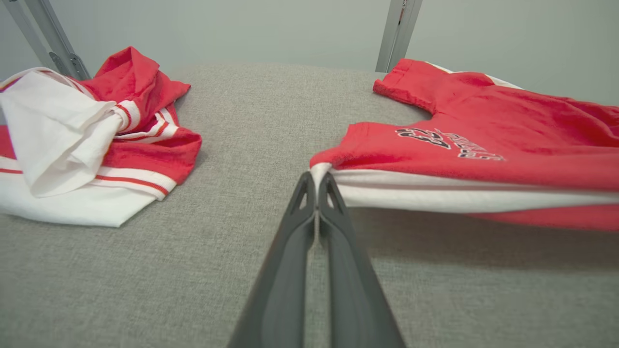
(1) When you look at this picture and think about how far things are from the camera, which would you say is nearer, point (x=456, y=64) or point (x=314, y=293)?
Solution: point (x=314, y=293)
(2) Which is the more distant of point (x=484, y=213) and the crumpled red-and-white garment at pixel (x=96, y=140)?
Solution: the crumpled red-and-white garment at pixel (x=96, y=140)
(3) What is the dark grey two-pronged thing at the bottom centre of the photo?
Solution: The gripper's fingers
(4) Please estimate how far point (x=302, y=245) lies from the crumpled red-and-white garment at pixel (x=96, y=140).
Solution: approximately 194 millimetres
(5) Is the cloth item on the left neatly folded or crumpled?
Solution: Crumpled
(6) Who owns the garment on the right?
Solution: The photo can't tell us who owns it.
